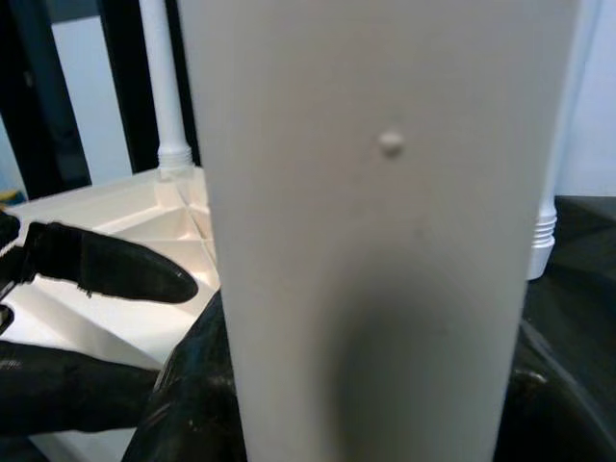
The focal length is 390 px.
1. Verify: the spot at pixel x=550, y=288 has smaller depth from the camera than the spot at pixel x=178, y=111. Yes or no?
yes
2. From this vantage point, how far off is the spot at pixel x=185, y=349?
2.5 inches
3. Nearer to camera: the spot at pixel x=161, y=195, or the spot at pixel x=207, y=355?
the spot at pixel x=207, y=355
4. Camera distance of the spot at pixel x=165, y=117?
20.4 inches
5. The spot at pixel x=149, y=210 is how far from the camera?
19.4 inches
